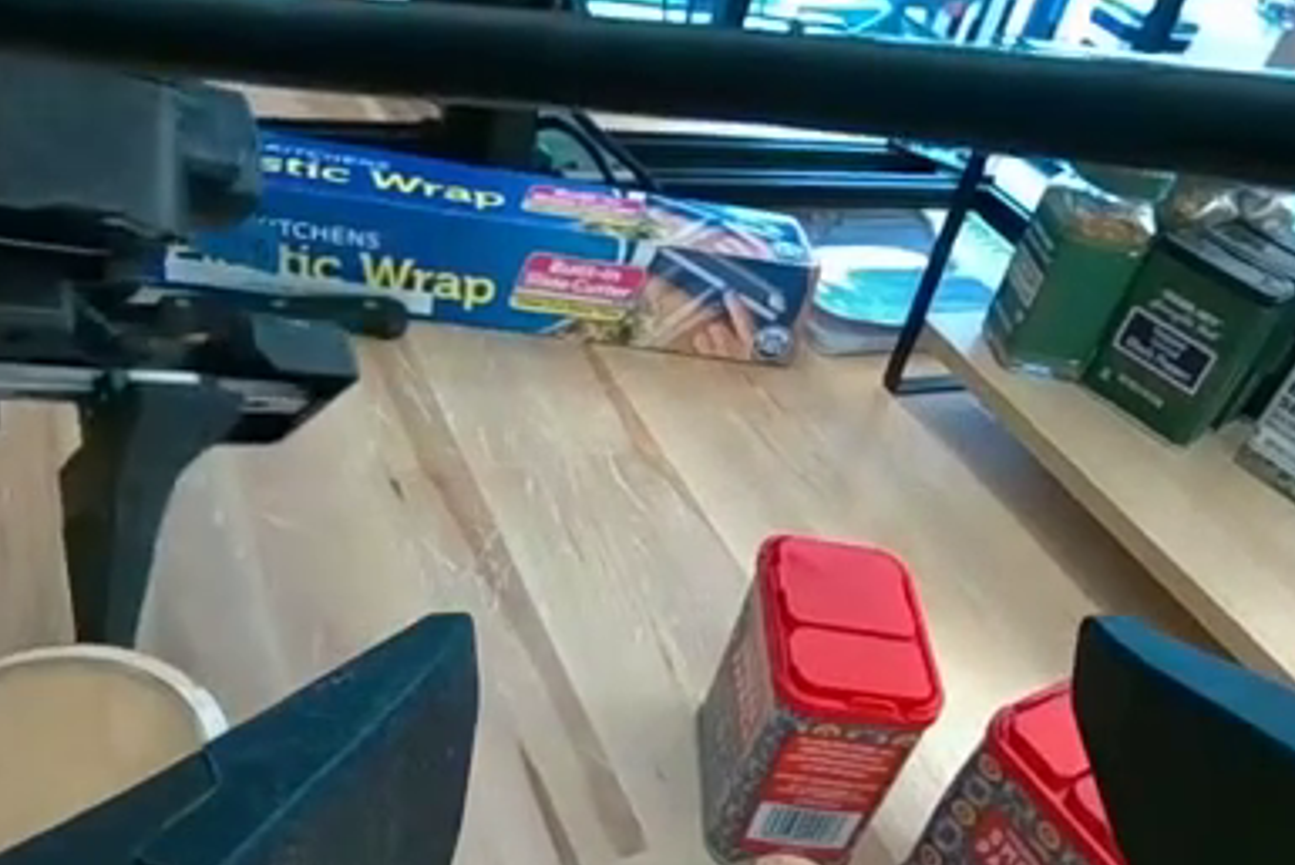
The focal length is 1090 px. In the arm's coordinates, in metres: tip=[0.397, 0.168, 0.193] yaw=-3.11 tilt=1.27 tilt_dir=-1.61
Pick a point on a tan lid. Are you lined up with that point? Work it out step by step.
Tan lid: pixel (35, 735)
Spot straight below the gripper: below the picture
Offset right in the picture ≈ -0.107 m
Offset up in the picture ≈ 0.047 m
Picture right, in the arm's axes = (cos(yaw), sin(yaw)) = (cos(-3.11), sin(-3.11)) = (-1.000, -0.032)
Picture up, in the arm's axes = (-sin(yaw), cos(yaw)) = (0.032, -1.000)
Move = offset right × picture right + offset up × picture up = -0.107 × (-1.000, -0.032) + 0.047 × (0.032, -1.000) = (0.109, -0.044) m
Target = tip + move = (0.397, 0.168) + (0.109, -0.044) = (0.506, 0.124) m
Length of the move = √(0.109² + (-0.044)²) = 0.118 m
Lined up (within 0.02 m)? 0.118 ≥ 0.02, so no
